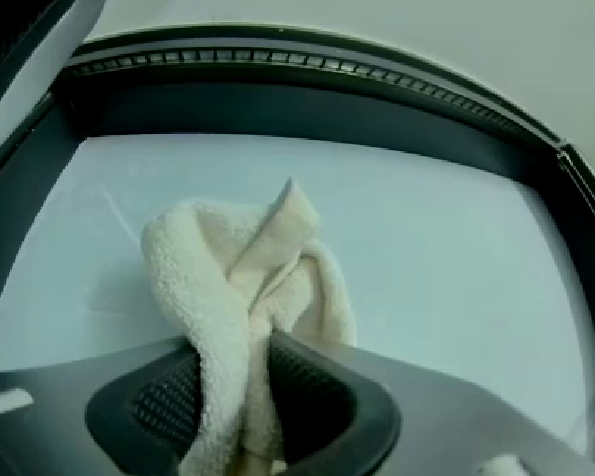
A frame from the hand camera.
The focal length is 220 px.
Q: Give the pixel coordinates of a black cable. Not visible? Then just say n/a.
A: n/a
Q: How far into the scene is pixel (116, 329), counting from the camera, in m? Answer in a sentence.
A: The depth is 0.105 m.
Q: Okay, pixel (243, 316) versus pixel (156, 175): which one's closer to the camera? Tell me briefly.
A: Closer: pixel (243, 316)
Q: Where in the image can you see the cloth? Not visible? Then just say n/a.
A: (232, 288)
